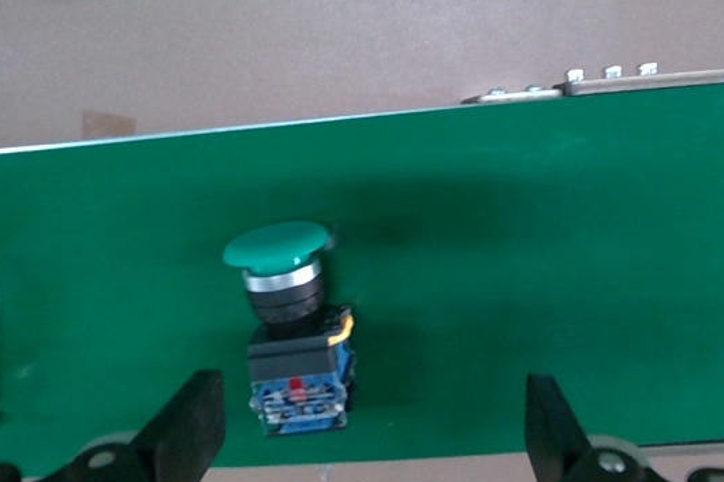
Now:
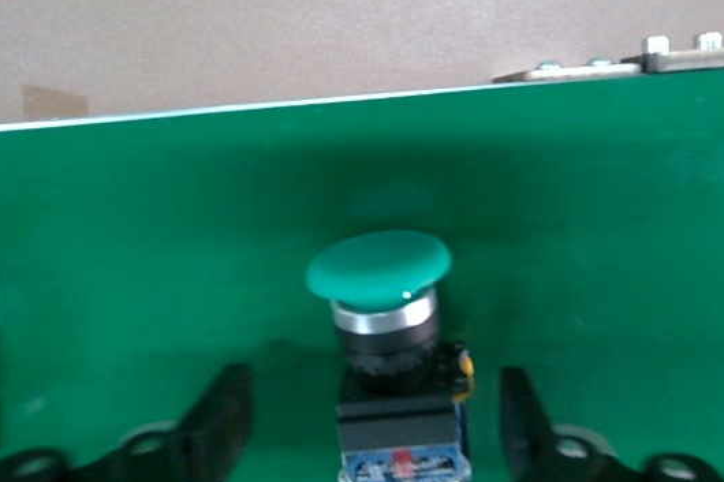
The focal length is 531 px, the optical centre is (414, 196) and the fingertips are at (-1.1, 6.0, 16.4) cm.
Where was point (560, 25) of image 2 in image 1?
[513, 58]
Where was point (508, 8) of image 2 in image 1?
[472, 45]
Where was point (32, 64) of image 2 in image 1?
[91, 93]
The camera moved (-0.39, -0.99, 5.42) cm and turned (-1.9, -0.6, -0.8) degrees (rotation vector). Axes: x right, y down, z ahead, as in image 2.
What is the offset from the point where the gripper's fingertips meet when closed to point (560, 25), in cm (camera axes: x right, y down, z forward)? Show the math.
Same point in image 1: (513, 58)
Lens distortion: small
Corrected for the turn = (513, 58) rotated by (1.9, 0.6, 0.8) degrees = (522, 40)
Shift in x = 522 − 560 = -38 px
Pixels from centre = 522 − 414 = 108 px
Depth = (focal length × move right − pixels from centre × move ahead) ÷ shift = (531 × (-0.39) − 108 × 5.42) ÷ (-38) = (-207.09 − 585.36) ÷ (-38) = -792.45 ÷ (-38) = 20.9 cm
Right of the camera = (x − centre x) × depth ÷ focal length = (560 − 414) × 20.9 ÷ 531 = 5.7 cm
Down from the camera = (y − centre y) × depth ÷ focal length = (25 − 196) × 20.9 ÷ 531 = -6.7 cm
From the fingertips = (right, down, depth) − fingertips = (5.7, -6.7, 20.9) − (-1.1, 6.0, 16.4) = (6.8, -12.7, 4.5) cm
Between the fingers? no
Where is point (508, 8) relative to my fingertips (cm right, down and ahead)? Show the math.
Same point in image 1: (472, 45)
Lens distortion: small
Corrected for the turn = (472, 45) rotated by (1.9, 0.6, 0.8) degrees = (480, 26)
Shift in x = 480 − 508 = -28 px
Pixels from centre = 480 − 414 = 66 px
Depth = (focal length × move right − pixels from centre × move ahead) ÷ shift = (531 × (-0.39) − 66 × 5.42) ÷ (-28) = (-207.09 − 357.72) ÷ (-28) = -564.81 ÷ (-28) = 20.2 cm
Right of the camera = (x − centre x) × depth ÷ focal length = (508 − 414) × 20.2 ÷ 531 = 3.6 cm
Down from the camera = (y − centre y) × depth ÷ focal length = (8 − 196) × 20.2 ÷ 531 = -7.2 cm
From the fingertips = (right, down, depth) − fingertips = (3.6, -7.2, 20.2) − (-1.1, 6.0, 16.4) = (4.7, -13.2, 3.8) cm
Between the fingers? no
